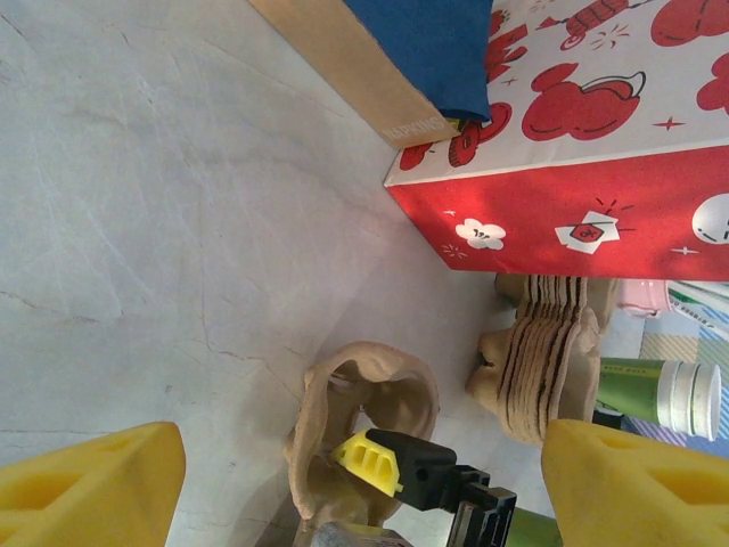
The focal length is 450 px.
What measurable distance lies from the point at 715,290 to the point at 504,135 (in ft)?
1.027

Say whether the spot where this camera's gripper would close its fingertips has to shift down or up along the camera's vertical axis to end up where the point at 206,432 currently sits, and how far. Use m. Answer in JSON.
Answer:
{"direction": "down", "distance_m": 0.049}

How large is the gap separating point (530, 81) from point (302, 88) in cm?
14.3

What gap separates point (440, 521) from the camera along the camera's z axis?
38.8 cm

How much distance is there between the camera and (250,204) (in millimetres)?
252

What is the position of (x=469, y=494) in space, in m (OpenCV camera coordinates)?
(0.055, 0.107, 0.218)

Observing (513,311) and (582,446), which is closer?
(582,446)

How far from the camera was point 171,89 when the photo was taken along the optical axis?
22.0cm

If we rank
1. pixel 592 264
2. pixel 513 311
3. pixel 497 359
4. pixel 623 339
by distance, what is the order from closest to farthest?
pixel 592 264, pixel 497 359, pixel 513 311, pixel 623 339

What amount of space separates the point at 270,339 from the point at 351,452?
0.079 meters

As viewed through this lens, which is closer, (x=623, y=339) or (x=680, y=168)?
(x=680, y=168)

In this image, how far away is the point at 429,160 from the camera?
0.306 meters

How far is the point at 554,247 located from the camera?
11.82 inches

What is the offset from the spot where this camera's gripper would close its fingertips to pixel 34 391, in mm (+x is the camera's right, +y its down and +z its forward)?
(-135, 13, 91)

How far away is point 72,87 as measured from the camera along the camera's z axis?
191 mm

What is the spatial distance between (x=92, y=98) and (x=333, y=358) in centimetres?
16.6

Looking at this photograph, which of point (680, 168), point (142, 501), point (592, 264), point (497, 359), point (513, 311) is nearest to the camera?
point (142, 501)

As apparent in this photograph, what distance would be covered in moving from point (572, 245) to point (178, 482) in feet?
0.898

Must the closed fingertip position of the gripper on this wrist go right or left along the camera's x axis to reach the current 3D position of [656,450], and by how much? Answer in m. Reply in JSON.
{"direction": "right", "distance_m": 0.049}

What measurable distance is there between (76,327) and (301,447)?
118 mm

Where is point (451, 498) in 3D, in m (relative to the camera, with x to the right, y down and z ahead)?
(0.046, 0.111, 0.221)

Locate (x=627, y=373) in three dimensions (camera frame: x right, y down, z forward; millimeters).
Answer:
(342, 125, 564)

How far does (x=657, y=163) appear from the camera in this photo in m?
0.213

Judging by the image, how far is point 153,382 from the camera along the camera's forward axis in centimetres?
21.7

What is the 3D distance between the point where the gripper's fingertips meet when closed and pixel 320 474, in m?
0.189

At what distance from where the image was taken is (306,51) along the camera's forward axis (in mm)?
267

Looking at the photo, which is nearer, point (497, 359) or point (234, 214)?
point (234, 214)
